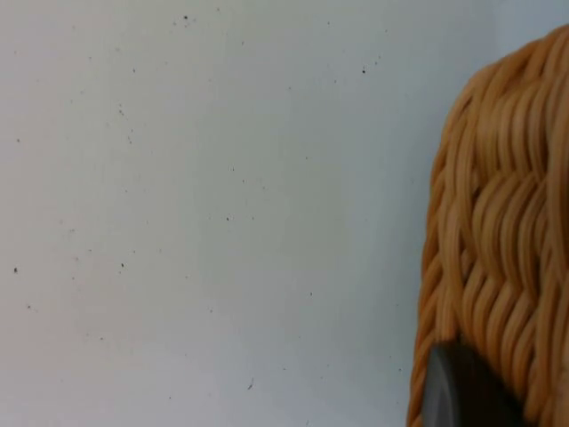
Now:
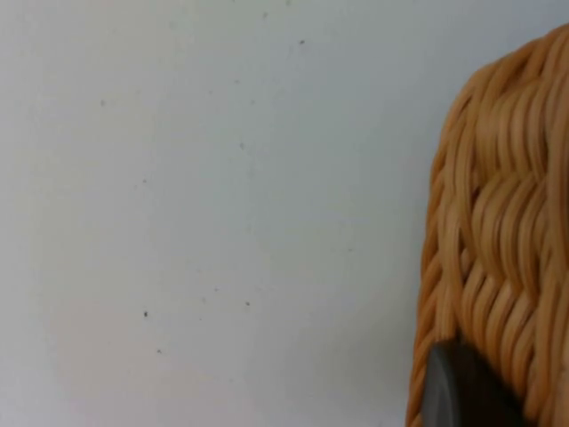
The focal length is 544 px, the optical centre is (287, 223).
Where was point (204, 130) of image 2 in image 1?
[82, 97]
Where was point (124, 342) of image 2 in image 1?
out of view
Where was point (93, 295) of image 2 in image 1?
out of view
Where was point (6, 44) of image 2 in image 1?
out of view
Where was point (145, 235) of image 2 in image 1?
[20, 196]
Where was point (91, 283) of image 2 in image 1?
out of view
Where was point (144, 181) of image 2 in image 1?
[20, 143]
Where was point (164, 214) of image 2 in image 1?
[40, 177]
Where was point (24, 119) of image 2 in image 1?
out of view
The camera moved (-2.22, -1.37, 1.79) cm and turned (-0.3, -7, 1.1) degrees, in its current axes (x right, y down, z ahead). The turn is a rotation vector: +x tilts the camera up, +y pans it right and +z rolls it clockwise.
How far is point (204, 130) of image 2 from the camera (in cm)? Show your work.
Same point in image 1: (82, 97)
Lens distortion: small
With the camera's turn undone = (82, 97) rotated by (0.3, 7, -1.1) degrees = (152, 102)
Parallax in x = 152 − 204 = -52 px
Pixels from centre = 152 − 287 = -135 px
Depth = (focal length × move right − pixels from centre × move ahead) ÷ parallax = (544 × (-2.22) − (-135) × 1.79) ÷ (-52) = (-1207.68 − (-241.65)) ÷ (-52) = -966.03 ÷ (-52) = 18.6 cm
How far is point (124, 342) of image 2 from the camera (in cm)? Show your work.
Same point in image 1: out of view, so can't triangulate
Depth ≈ 19.2 cm
